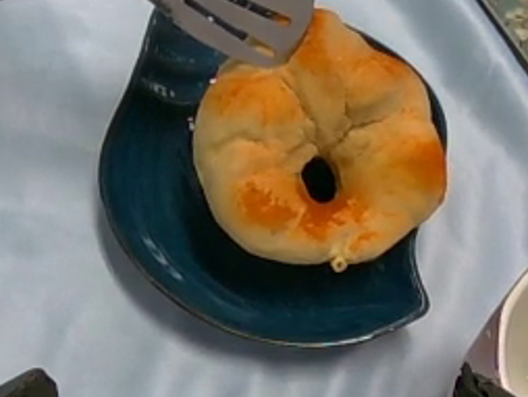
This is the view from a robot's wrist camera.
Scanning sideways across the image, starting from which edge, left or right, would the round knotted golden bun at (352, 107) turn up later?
left

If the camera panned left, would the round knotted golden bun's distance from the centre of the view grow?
yes

